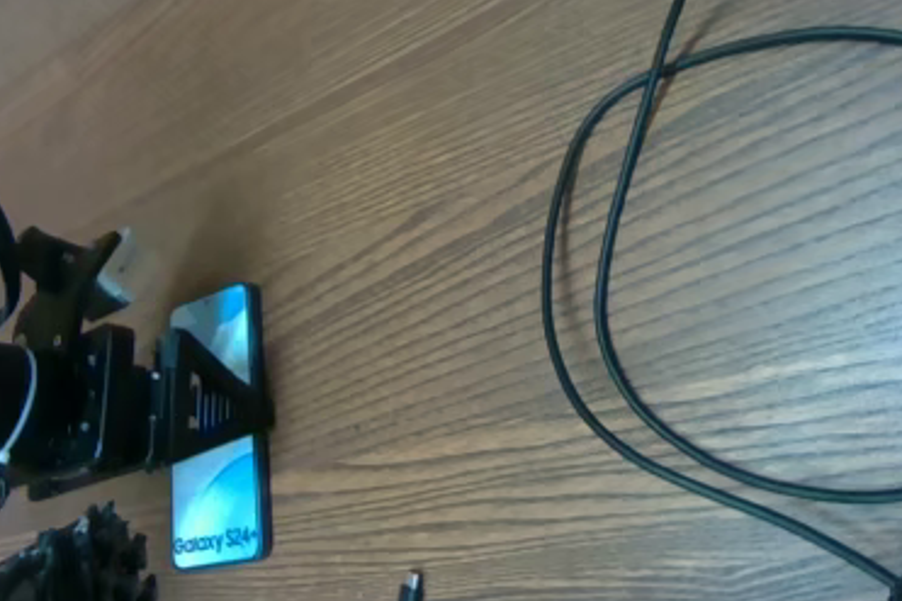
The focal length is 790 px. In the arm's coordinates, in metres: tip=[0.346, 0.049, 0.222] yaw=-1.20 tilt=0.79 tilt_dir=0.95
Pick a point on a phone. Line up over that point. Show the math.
Phone: at (222, 531)
Where the gripper would land: (836, 478)
Offset right in the image ≈ -0.325 m
Offset up in the image ≈ -0.039 m
Image right, in the arm's axes = (cos(yaw), sin(yaw)) = (cos(-1.20), sin(-1.20)) = (0.362, -0.932)
Image up, in the arm's axes = (-sin(yaw), cos(yaw)) = (0.932, 0.362)
Move = offset right × image right + offset up × image up = -0.325 × (0.362, -0.932) + (-0.039) × (0.932, 0.362) = (-0.154, 0.289) m
Target = tip + move = (0.346, 0.049) + (-0.154, 0.289) = (0.192, 0.338) m
Distance to move = √((-0.154)² + 0.289²) = 0.327 m
Lined up to begin with (within 0.02 m)? 0.327 ≥ 0.02, so no
